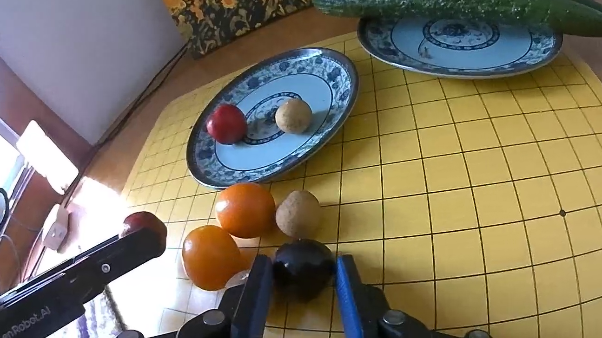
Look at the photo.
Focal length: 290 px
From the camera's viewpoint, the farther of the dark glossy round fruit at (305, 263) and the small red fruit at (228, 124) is the small red fruit.
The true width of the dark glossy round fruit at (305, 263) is 2.6 cm.
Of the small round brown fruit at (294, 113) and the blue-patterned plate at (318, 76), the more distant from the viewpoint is the blue-patterned plate.
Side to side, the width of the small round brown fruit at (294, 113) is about 2.4 cm.
